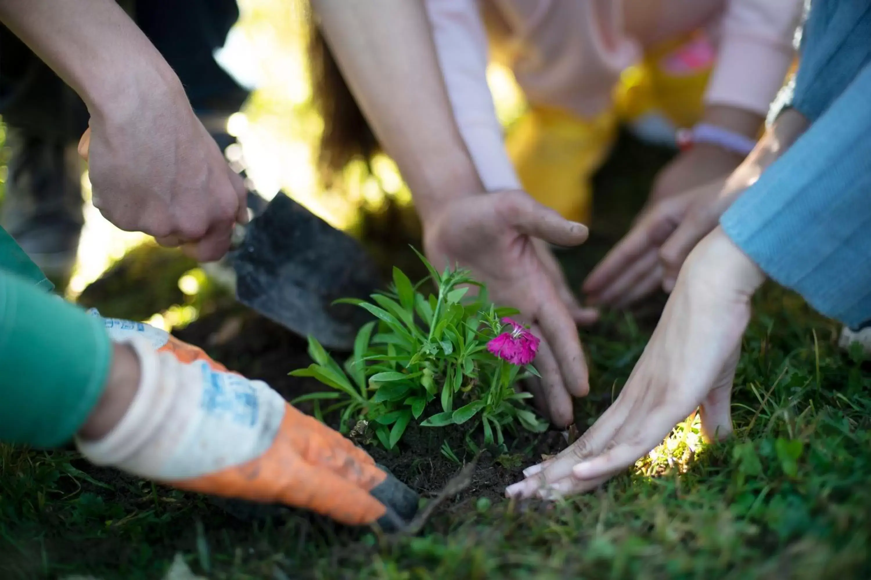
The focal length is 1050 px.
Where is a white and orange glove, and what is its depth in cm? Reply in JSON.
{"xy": [239, 439], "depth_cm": 53.2}
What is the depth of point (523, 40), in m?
0.96
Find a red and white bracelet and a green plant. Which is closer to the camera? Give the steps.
Red and white bracelet: at (714, 138), depth ≈ 85.6 cm
Green plant: at (425, 362), depth ≈ 62.6 cm
Comparison: 62.6 < 85.6
Answer: green plant
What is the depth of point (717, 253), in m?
0.59
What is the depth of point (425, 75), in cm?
75.6
